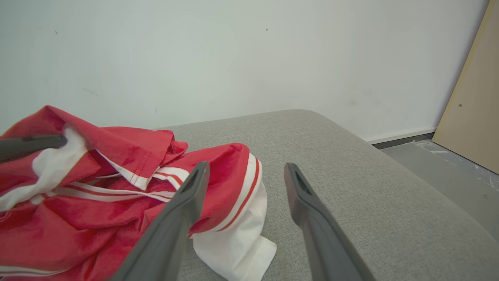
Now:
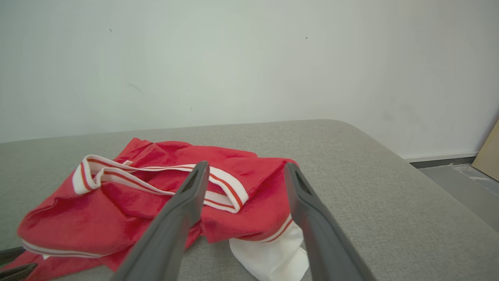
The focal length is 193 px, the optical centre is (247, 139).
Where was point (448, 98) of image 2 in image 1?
[405, 80]
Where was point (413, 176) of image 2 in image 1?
[373, 156]
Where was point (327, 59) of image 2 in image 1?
[290, 50]
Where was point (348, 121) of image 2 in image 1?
[316, 109]
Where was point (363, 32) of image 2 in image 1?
[321, 21]
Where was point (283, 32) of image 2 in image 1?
[244, 25]
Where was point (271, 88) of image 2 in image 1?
[237, 83]
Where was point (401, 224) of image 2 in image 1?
[362, 202]
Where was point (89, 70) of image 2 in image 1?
[38, 78]
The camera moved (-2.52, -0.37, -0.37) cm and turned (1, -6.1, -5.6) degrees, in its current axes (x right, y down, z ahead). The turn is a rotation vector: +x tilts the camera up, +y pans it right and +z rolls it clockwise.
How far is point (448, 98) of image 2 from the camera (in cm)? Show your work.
Match in image 1: (405, 80)
Lens distortion: too large to triangulate
Depth by eye: about 70.7 cm
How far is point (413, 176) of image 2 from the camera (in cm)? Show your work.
Match in image 1: (373, 156)
Lens distortion: too large to triangulate
Depth by eye: about 30.1 cm
